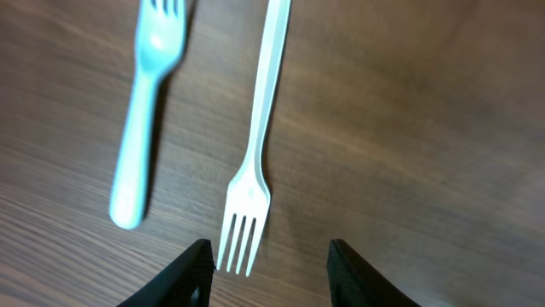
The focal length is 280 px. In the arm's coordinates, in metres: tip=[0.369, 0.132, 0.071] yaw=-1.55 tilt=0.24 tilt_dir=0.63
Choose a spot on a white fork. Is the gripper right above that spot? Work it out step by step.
White fork: pixel (249, 194)
Spot straight below the gripper: (288, 180)
Offset right in the image: about -0.024 m
Offset up in the image: about -0.009 m
Image right, in the arm's axes = (cos(yaw), sin(yaw)) = (cos(-1.55), sin(-1.55)) = (0.021, -1.000)
Image up, in the arm's axes = (-sin(yaw), cos(yaw)) = (1.000, 0.021)
Move = offset right * image right + offset up * image up = -0.024 * (0.021, -1.000) + (-0.009) * (1.000, 0.021) = (-0.010, 0.024) m
Target = tip + move = (0.369, 0.132) + (-0.010, 0.024) = (0.359, 0.156) m
Distance to move = sqrt((-0.010)^2 + 0.024^2) = 0.026 m
Lined up (within 0.02 m)? 0.026 >= 0.02, so no
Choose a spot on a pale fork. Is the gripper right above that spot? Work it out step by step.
Pale fork: pixel (159, 39)
Spot straight below the gripper: (288, 180)
Offset right in the image: about -0.070 m
Offset up in the image: about 0.077 m
Image right, in the arm's axes = (cos(yaw), sin(yaw)) = (cos(-1.55), sin(-1.55)) = (0.021, -1.000)
Image up, in the arm's axes = (-sin(yaw), cos(yaw)) = (1.000, 0.021)
Move = offset right * image right + offset up * image up = -0.070 * (0.021, -1.000) + 0.077 * (1.000, 0.021) = (0.076, 0.072) m
Target = tip + move = (0.369, 0.132) + (0.076, 0.072) = (0.445, 0.204) m
Distance to move = sqrt(0.076^2 + 0.072^2) = 0.105 m
Lined up (within 0.02 m)? 0.105 >= 0.02, so no
